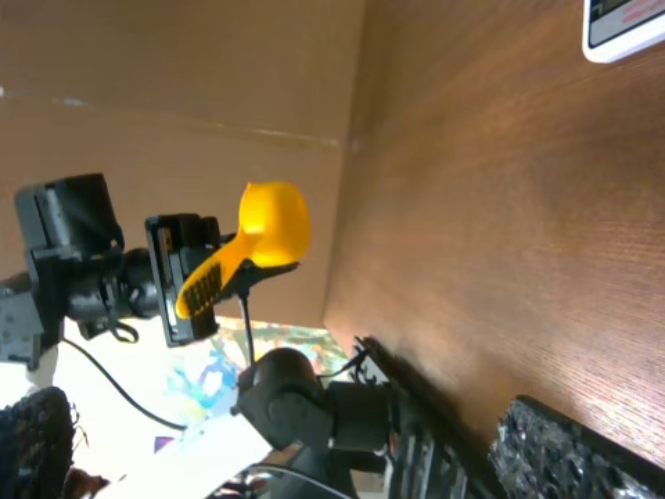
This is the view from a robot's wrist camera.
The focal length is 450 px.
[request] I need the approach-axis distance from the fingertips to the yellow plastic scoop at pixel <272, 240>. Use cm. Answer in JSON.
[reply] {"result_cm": 21.7}
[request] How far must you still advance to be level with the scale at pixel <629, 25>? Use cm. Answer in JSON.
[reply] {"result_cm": 17.0}
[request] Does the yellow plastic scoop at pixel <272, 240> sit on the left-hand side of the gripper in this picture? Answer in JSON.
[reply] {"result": true}
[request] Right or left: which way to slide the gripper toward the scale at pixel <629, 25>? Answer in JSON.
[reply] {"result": "right"}
